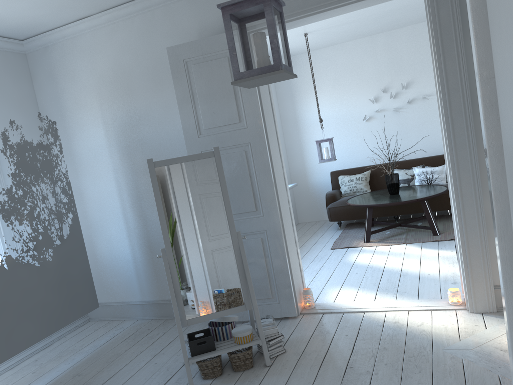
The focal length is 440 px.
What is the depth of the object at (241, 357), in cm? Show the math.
Endpoints: (229, 360), (252, 353)
Real size ≈ 16.7 cm
Apparent size = sqrt((252 - 229)^2 + (360 - 353)^2) = 24 px
Distance = focal length * real size / apparent size = 440 * 16.7 / 24 = 306.2 cm
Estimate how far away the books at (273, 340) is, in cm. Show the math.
Endpoints: (266, 341), (284, 337)
Real size ≈ 13.0 cm
Apparent size = sqrt((284 - 266)^2 + (341 - 337)^2) = 18 px
Distance = focal length * real size / apparent size = 440 * 13.0 / 18 = 317.8 cm
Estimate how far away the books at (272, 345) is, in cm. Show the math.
Endpoints: (257, 348), (284, 342)
Real size ≈ 19.3 cm
Apparent size = sqrt((284 - 257)^2 + (348 - 342)^2) = 28 px
Distance = focal length * real size / apparent size = 440 * 19.3 / 28 = 303.3 cm
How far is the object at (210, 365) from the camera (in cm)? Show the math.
Endpoints: (196, 363), (221, 356)
Real size ≈ 18.0 cm
Apparent size = sqrt((221 - 196)^2 + (363 - 356)^2) = 26 px
Distance = focal length * real size / apparent size = 440 * 18.0 / 26 = 304.6 cm
